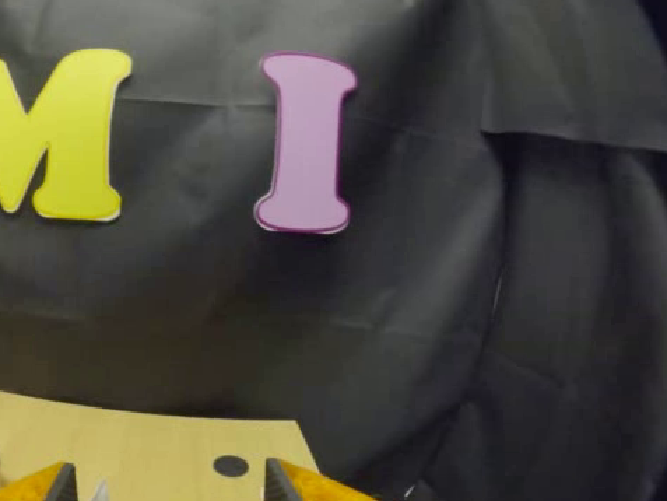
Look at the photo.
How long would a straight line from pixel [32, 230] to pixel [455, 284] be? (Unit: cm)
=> Somewhere around 77.5 cm.
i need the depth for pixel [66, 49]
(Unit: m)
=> It's roughly 0.641 m from the lens.
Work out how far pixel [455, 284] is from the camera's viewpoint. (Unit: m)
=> Maybe 0.868 m.
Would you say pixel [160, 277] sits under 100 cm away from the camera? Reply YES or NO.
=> YES
